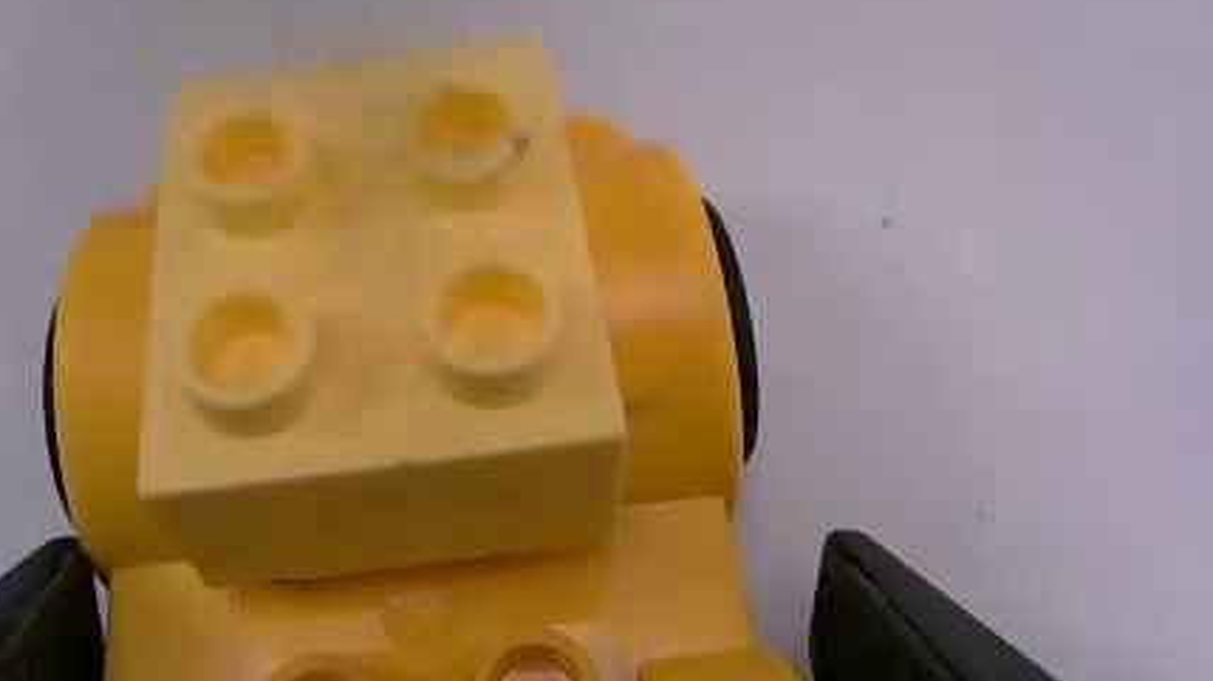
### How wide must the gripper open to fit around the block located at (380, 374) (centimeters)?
3 cm

